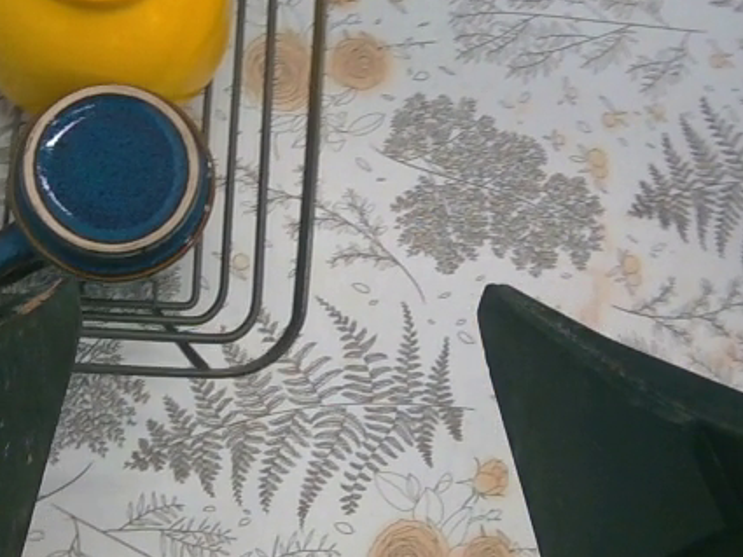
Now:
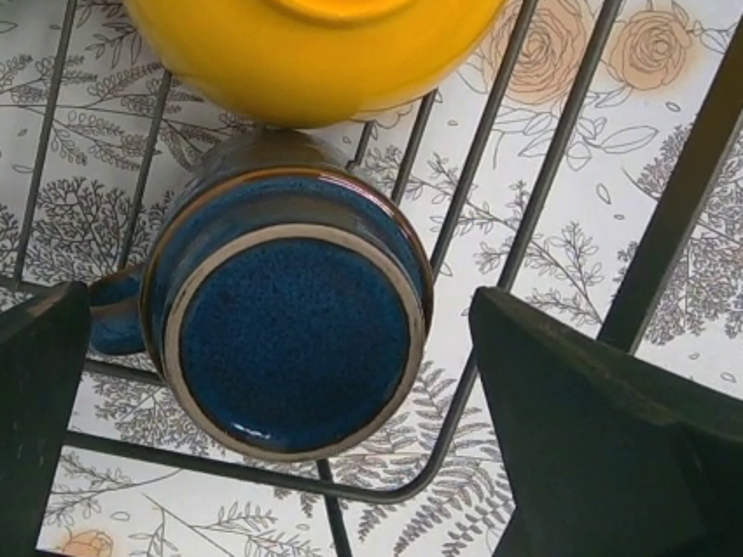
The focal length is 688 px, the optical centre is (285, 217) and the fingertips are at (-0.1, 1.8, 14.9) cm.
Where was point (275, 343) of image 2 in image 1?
[100, 170]
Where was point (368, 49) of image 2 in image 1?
[134, 25]
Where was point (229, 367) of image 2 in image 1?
[73, 192]
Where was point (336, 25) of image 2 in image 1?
[108, 6]
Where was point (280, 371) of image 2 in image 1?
[107, 189]
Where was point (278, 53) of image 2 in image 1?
[79, 38]
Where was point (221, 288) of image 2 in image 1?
[56, 138]
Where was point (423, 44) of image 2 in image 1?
[173, 24]
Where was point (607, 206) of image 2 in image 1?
[369, 173]
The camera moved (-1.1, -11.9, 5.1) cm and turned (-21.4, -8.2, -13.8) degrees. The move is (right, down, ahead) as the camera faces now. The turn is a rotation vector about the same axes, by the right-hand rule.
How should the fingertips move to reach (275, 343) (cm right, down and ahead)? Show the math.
Match in image 1: (100, 170)
Lens distortion: small
With the camera's turn undone = (100, 170) rotated by (21.4, 8.2, 13.8) degrees = (238, -137)
Parallax in y = -137 - 343 = -480 px
Pixels from centre = -137 - 217 = -354 px
Depth = (focal length · move down - pixels from centre · move ahead) / parallax = (688 · (-11.9) - (-354) · 5.1) / (-480) = (-8187.2 - (-1805.4)) / (-480) = -6381.8 / (-480) = 13.3 cm
Right of the camera = (x - centre x) · depth / focal length = (275 - 285) · 13.3 / 688 = -0.2 cm
Down from the camera = (y - centre y) · depth / focal length = (343 - 217) · 13.3 / 688 = 2.4 cm
Offset = (right, down, depth) - fingertips = (-0.2, 2.4, 13.3) - (-0.1, 1.8, 14.9) = (-0.1, 0.6, -1.6) cm
Between the fingers? yes
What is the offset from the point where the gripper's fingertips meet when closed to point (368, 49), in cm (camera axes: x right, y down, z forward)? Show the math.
Match in image 1: (134, 25)
Lens distortion: small
With the camera's turn undone = (134, 25) rotated by (21.4, 8.2, 13.8) degrees = (309, -319)
Parallax in y = -319 - 49 = -368 px
Pixels from centre = -319 - 217 = -536 px
Depth = (focal length · move down - pixels from centre · move ahead) / parallax = (688 · (-11.9) - (-536) · 5.1) / (-368) = (-8187.2 - (-2733.6)) / (-368) = -5453.6 / (-368) = 14.8 cm
Right of the camera = (x - centre x) · depth / focal length = (368 - 285) · 14.8 / 688 = 1.8 cm
Down from the camera = (y - centre y) · depth / focal length = (49 - 217) · 14.8 / 688 = -3.6 cm
Offset = (right, down, depth) - fingertips = (1.8, -3.6, 14.8) - (-0.1, 1.8, 14.9) = (1.9, -5.4, -0.1) cm
Between the fingers? no
